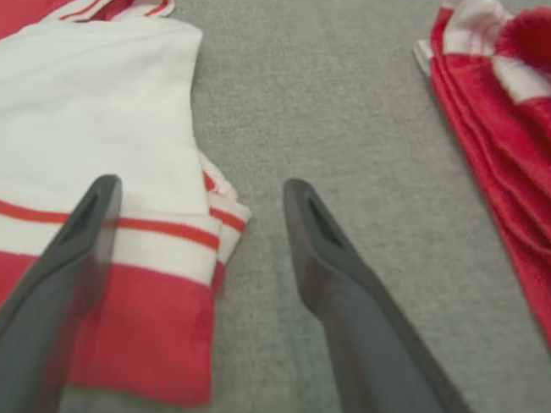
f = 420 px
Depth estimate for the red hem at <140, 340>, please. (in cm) From the viewpoint of this photo, the red hem at <140, 340> is 9.4 cm away.
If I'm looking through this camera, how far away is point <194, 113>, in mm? The z-distance from the camera to point <194, 113> is 146 mm.
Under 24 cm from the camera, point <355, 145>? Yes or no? yes
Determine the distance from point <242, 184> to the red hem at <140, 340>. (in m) Point <242, 184> and the red hem at <140, 340> sit about 0.055 m from each other.
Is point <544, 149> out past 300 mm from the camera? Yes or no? no
